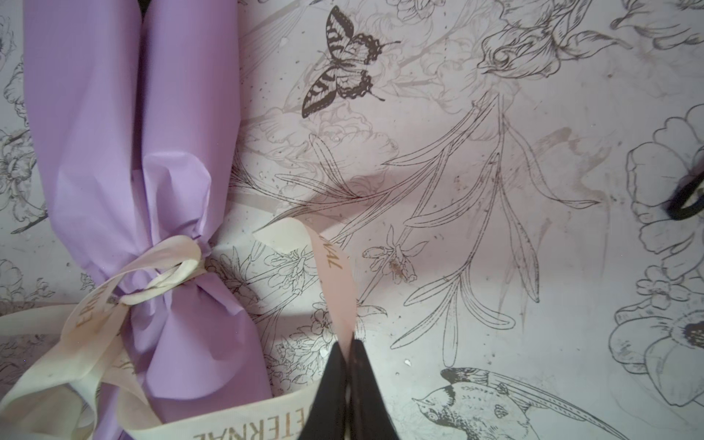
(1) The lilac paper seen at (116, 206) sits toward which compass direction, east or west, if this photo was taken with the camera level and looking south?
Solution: east
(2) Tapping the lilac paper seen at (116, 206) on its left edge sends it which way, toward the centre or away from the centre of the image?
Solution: toward the centre
